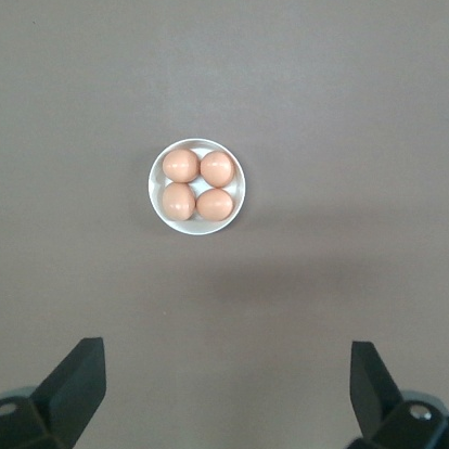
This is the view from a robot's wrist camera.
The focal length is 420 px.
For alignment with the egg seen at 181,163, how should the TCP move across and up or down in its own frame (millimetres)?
You'd move 80 mm left and 61 mm up.

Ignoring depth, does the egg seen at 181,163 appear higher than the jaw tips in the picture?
Yes.

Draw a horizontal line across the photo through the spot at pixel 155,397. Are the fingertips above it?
Yes.

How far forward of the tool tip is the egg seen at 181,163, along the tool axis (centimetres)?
35.5 cm or so.

